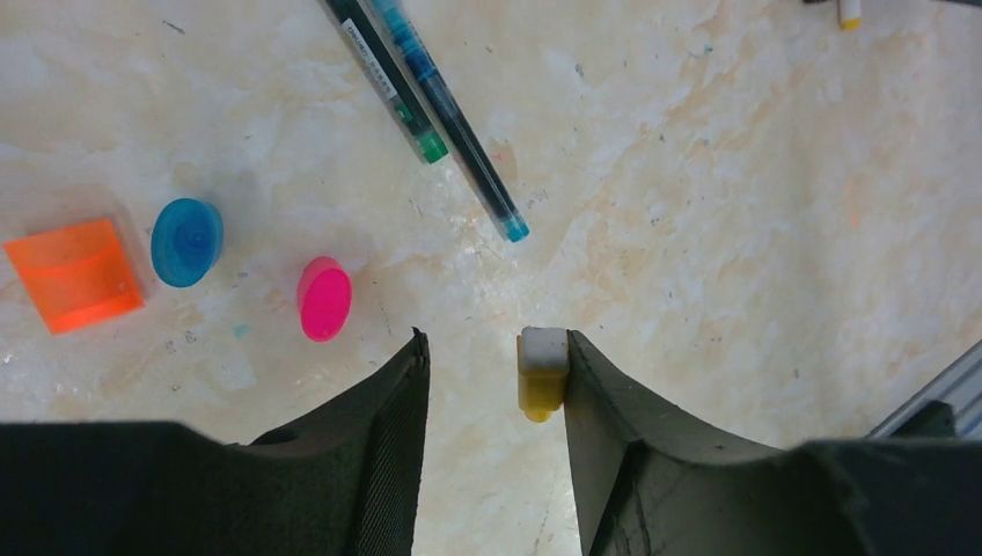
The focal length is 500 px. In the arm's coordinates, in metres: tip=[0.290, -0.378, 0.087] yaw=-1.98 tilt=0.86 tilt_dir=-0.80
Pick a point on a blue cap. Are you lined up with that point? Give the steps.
Blue cap: at (185, 242)
Spot straight below the gripper: (499, 343)
Error right in the image ≈ -0.085 m
Error up in the image ≈ 0.030 m
Image right, in the arm's axes = (cos(yaw), sin(yaw)) = (cos(-1.98), sin(-1.98)) = (-0.398, -0.917)
Image up, in the arm's axes = (-sin(yaw), cos(yaw)) = (0.917, -0.398)
Move = error right · image right + error up · image up = -0.085 · (-0.398, -0.917) + 0.030 · (0.917, -0.398) = (0.061, 0.066) m
New position = tip + move = (0.290, -0.378) + (0.061, 0.066) = (0.351, -0.312) m
Distance to move = √(0.061² + 0.066²) = 0.090 m
Lined up (within 0.02 m)? 0.090 ≥ 0.02, so no
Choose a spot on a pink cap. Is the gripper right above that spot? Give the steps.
Pink cap: at (325, 283)
Spot straight below the gripper: (499, 343)
Error right in the image ≈ -0.045 m
Error up in the image ≈ 0.016 m
Image right, in the arm's axes = (cos(yaw), sin(yaw)) = (cos(-1.98), sin(-1.98)) = (-0.398, -0.917)
Image up, in the arm's axes = (-sin(yaw), cos(yaw)) = (0.917, -0.398)
Move = error right · image right + error up · image up = -0.045 · (-0.398, -0.917) + 0.016 · (0.917, -0.398) = (0.033, 0.035) m
New position = tip + move = (0.290, -0.378) + (0.033, 0.035) = (0.323, -0.343) m
Distance to move = √(0.033² + 0.035²) = 0.048 m
Lined up (within 0.02 m)? 0.048 ≥ 0.02, so no
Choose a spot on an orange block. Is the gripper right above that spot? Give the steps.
Orange block: at (73, 269)
Spot straight below the gripper: (499, 343)
Error right in the image ≈ -0.117 m
Error up in the image ≈ 0.021 m
Image right, in the arm's axes = (cos(yaw), sin(yaw)) = (cos(-1.98), sin(-1.98)) = (-0.398, -0.917)
Image up, in the arm's axes = (-sin(yaw), cos(yaw)) = (0.917, -0.398)
Move = error right · image right + error up · image up = -0.117 · (-0.398, -0.917) + 0.021 · (0.917, -0.398) = (0.066, 0.099) m
New position = tip + move = (0.290, -0.378) + (0.066, 0.099) = (0.356, -0.279) m
Distance to move = √(0.066² + 0.099²) = 0.119 m
Lined up (within 0.02 m)? 0.119 ≥ 0.02, so no
